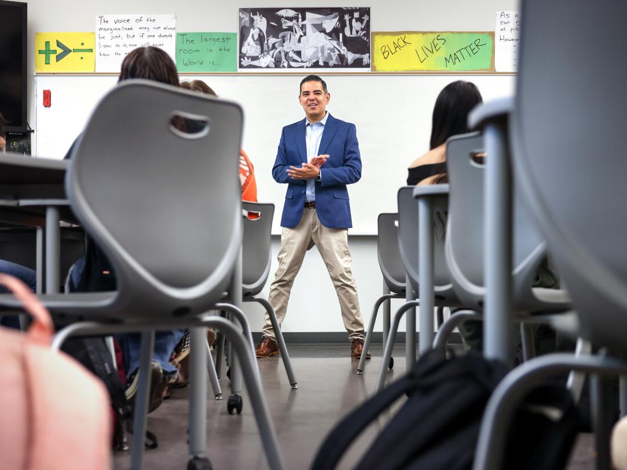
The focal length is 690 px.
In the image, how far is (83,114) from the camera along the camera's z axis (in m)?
5.02

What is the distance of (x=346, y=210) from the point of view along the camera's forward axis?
14.4 feet

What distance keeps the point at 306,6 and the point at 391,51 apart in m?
0.71

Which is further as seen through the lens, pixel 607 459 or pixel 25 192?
pixel 25 192

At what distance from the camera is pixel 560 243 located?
0.64 meters

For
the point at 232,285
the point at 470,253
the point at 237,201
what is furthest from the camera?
the point at 232,285

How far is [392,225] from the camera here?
3495mm

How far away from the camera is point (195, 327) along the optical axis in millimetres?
1334

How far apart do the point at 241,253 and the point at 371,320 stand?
1.03 meters

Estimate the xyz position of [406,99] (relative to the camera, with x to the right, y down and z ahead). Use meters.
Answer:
(0.68, -0.99, 5.07)

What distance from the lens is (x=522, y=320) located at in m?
1.46

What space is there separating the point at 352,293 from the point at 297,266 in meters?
0.39

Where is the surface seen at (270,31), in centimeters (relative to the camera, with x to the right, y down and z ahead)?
(-31, -149, 506)

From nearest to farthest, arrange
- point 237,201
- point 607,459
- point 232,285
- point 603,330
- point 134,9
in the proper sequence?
1. point 603,330
2. point 607,459
3. point 237,201
4. point 232,285
5. point 134,9

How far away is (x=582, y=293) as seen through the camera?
636mm

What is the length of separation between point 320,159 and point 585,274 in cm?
365

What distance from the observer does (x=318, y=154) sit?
4563mm

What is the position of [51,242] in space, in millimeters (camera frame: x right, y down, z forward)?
(-707, 21, 1850)

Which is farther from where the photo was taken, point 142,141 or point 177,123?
point 177,123

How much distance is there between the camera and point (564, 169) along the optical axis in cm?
66

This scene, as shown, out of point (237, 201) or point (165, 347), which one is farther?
point (165, 347)

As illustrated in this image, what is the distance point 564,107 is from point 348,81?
14.8 ft

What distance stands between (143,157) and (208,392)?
2.08 meters
